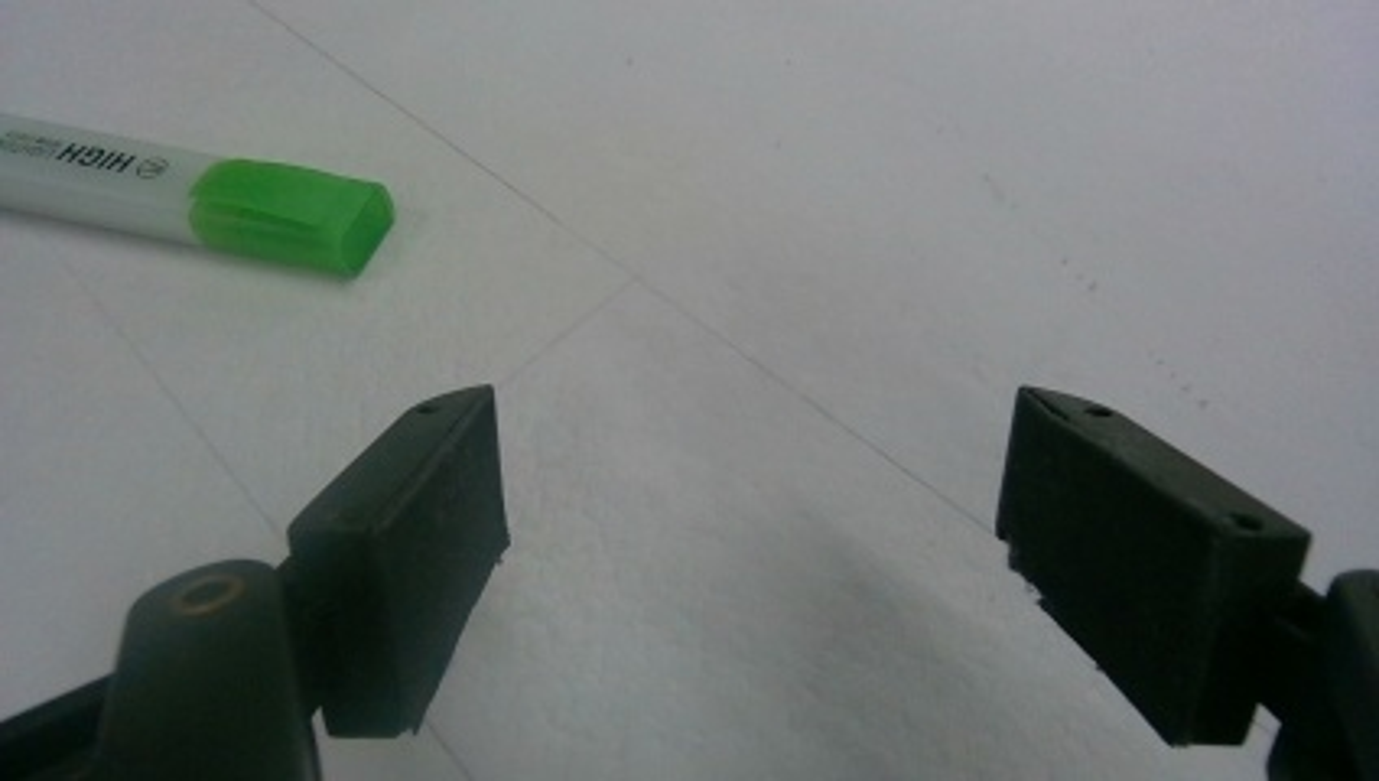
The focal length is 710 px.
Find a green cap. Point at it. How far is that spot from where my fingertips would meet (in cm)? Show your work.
Where the fingertips would meet: pixel (743, 444), depth ≈ 11.2 cm
Green cap: pixel (294, 216), depth ≈ 16.1 cm
Ahead = object depth - fingertip depth = 16.1 - 11.2 = 4.9 cm
Right of the fingertips ≈ -9.9 cm
Down from the fingertips ≈ -4.9 cm
Distance = √(ahead² + right² + down²) = √(4.9² + (-9.9)² + (-4.9)²) = 12.1 cm
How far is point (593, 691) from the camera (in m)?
0.120
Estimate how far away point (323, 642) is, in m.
0.066
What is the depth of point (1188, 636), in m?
0.067
